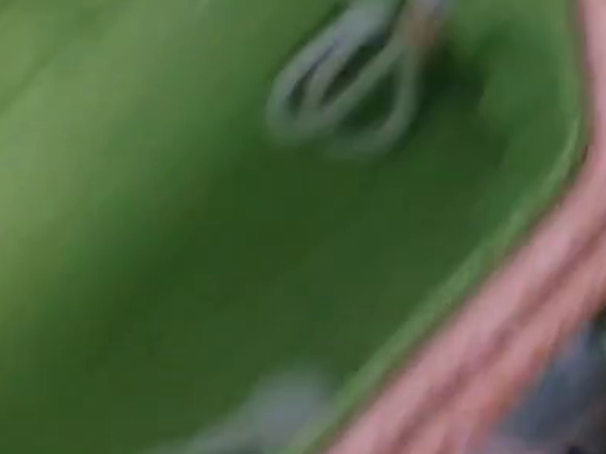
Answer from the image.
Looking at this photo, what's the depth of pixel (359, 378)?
about 0.274 metres

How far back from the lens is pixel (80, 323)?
about 0.390 metres

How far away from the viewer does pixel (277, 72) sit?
about 0.385 metres

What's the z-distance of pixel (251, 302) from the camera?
about 0.381 metres

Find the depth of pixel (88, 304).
about 0.391 metres

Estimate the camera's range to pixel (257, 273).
about 0.383 metres

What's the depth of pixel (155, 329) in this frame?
about 0.387 metres

